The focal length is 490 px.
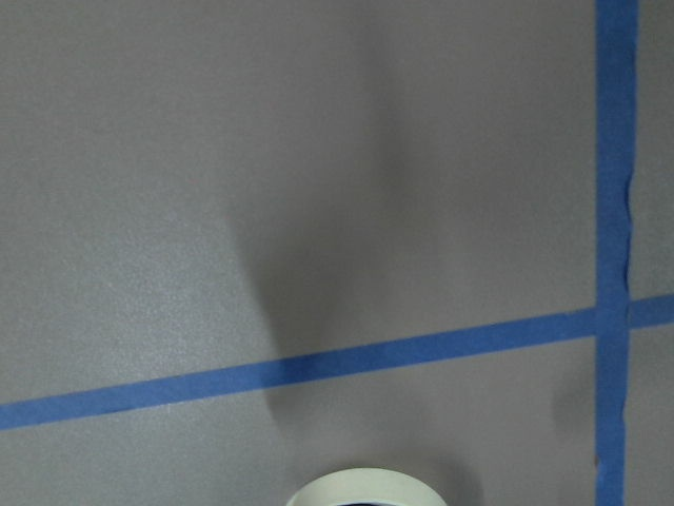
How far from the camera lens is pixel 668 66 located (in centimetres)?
13.1

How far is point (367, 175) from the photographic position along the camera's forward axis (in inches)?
5.61

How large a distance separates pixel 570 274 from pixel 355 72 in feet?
0.30

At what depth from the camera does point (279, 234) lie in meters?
0.15

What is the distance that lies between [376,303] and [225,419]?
0.07 m

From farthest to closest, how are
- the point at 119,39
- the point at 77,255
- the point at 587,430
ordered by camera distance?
the point at 587,430
the point at 77,255
the point at 119,39

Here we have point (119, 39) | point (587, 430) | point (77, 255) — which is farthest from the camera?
point (587, 430)

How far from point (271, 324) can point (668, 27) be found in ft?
0.46

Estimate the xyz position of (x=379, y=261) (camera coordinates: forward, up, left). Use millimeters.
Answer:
(153, -2, -13)

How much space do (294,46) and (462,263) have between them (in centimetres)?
8.0

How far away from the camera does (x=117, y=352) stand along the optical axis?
16.7 centimetres

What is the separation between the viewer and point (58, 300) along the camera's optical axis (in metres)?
0.16

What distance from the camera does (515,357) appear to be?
0.540 feet

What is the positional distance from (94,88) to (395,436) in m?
0.15

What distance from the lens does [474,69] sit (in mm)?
131

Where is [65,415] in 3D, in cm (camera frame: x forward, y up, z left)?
(17.7, -5.8, 9.8)

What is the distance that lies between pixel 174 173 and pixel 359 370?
8.8 cm

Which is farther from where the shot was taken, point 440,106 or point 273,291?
point 273,291

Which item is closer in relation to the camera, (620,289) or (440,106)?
(440,106)

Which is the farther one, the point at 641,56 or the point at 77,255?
the point at 77,255

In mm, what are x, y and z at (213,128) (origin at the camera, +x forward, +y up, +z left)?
(137, 36, 35)

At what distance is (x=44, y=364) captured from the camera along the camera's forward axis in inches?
6.66

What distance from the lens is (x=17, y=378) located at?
171 mm
